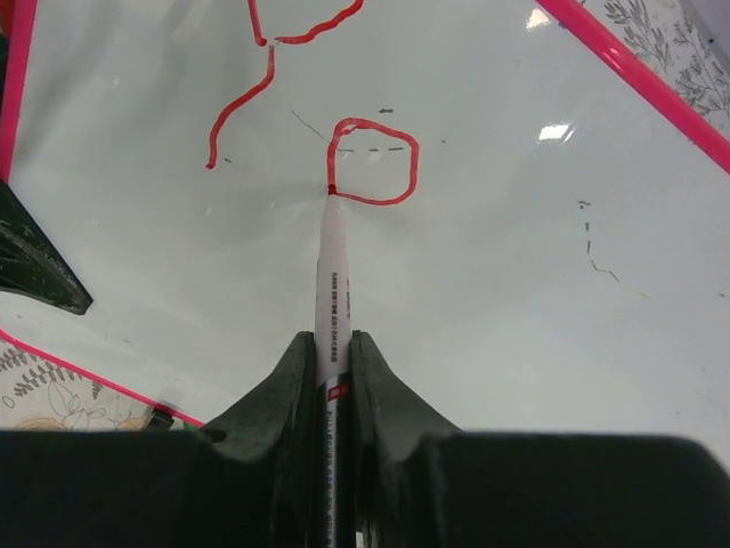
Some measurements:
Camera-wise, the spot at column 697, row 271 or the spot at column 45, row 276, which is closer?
spot at column 697, row 271
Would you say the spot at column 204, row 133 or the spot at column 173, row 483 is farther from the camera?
spot at column 204, row 133
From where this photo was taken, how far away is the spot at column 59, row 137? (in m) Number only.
0.174
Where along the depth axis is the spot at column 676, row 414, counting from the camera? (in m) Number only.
0.248
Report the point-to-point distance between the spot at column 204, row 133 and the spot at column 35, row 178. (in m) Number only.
0.080
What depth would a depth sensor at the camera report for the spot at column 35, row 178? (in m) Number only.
0.189
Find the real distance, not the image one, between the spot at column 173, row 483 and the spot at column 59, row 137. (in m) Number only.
0.186
